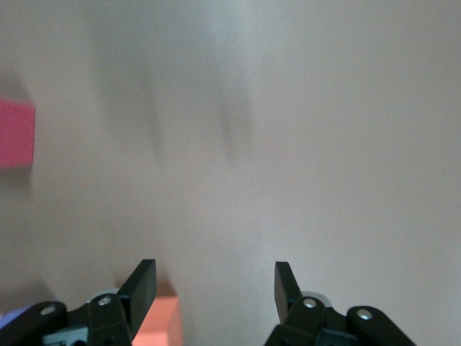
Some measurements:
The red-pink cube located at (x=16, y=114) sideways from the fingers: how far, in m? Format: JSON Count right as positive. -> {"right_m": -0.200}
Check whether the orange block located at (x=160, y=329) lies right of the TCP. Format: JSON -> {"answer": false}
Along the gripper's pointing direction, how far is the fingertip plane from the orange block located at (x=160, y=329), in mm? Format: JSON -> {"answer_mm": 94}
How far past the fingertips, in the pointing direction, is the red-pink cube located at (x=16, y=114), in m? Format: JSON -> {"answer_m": 0.115}
